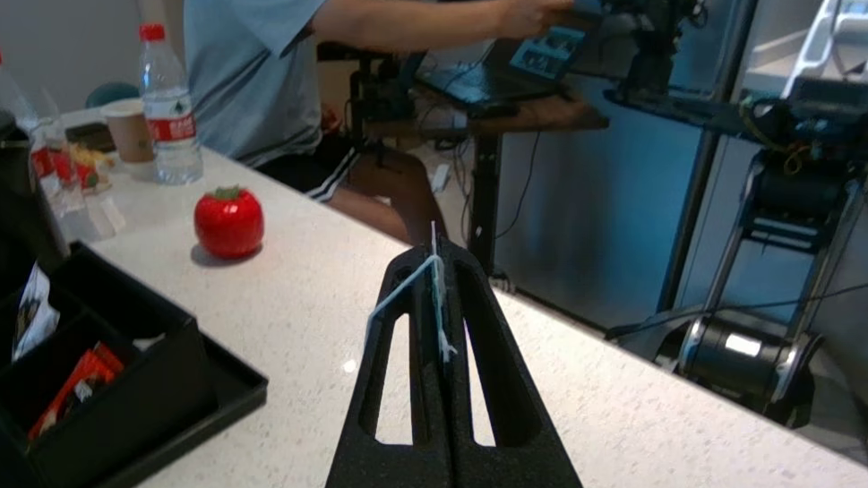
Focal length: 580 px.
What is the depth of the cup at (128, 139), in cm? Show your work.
Physical size ~ 9.5 cm
Edges: (120, 100), (134, 162)
Size in the image = sqrt((134 - 120)**2 + (162 - 100)**2) = 64 px
Distance = focal length * physical size / size in the image = 580 * 9.5 / 64 = 86.1 cm
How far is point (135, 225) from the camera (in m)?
0.726
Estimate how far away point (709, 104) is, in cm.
110.3
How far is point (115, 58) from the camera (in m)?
2.049
